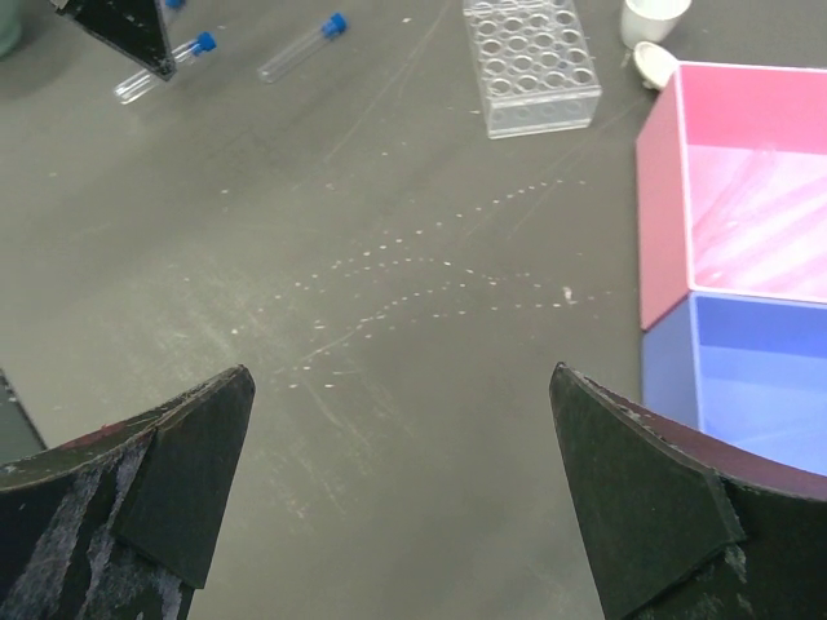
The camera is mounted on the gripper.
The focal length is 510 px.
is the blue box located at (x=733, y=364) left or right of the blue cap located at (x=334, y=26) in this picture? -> right
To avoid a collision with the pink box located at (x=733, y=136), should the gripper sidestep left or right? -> left
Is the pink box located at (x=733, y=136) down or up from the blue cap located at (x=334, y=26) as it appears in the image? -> down
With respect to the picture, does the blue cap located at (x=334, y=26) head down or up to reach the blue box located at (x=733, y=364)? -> down
